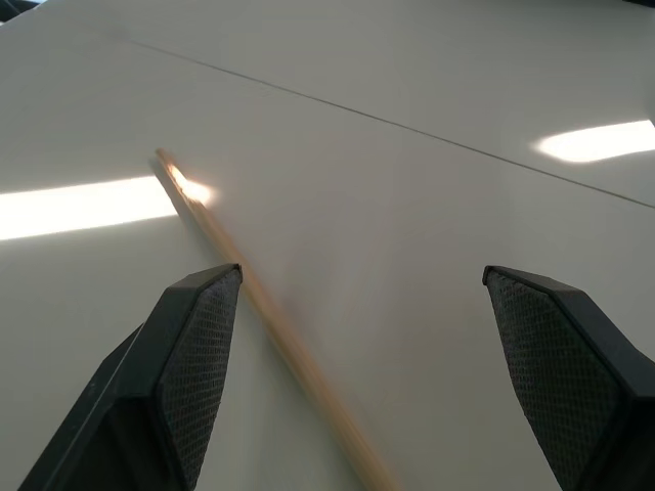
What depth does the camera see the stick seen at [256, 298] at, in metres? Answer in JSON.
=> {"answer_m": 0.151}
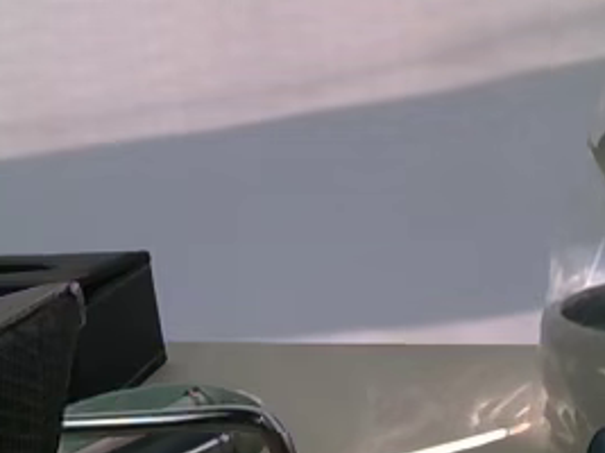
What depth does the camera see pixel [205, 46] at, in metres? Answer in JSON.
=> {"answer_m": 0.820}
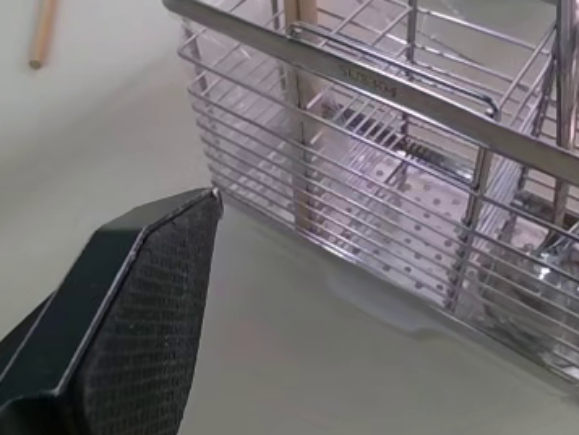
What depth does the camera see pixel [555, 374] at, in metres? Answer in JSON.
=> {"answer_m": 0.277}
